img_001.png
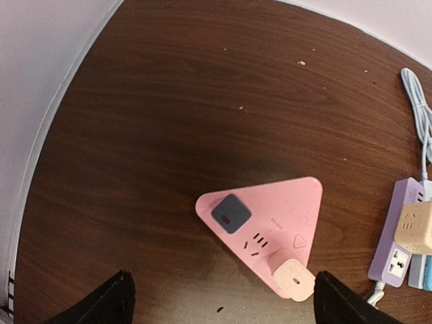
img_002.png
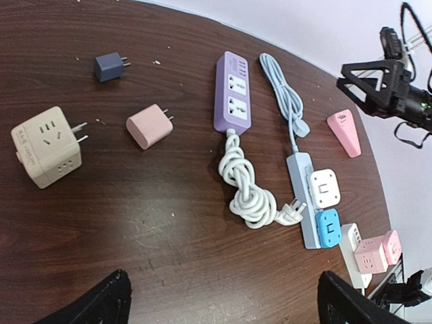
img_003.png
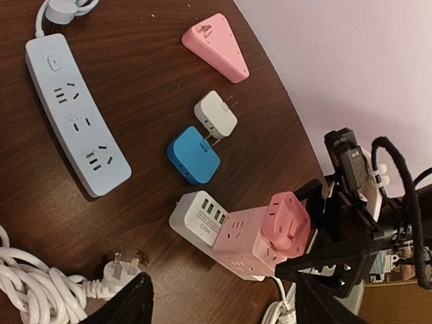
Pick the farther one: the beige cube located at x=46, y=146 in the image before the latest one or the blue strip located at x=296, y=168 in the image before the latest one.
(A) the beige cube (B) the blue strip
(B)

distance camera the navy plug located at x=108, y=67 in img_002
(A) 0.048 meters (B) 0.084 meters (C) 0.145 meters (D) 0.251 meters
(D)

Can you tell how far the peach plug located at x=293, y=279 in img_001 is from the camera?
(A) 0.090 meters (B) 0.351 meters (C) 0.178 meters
(C)

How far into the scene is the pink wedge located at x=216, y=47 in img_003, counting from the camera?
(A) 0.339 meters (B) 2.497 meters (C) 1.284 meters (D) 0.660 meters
(A)

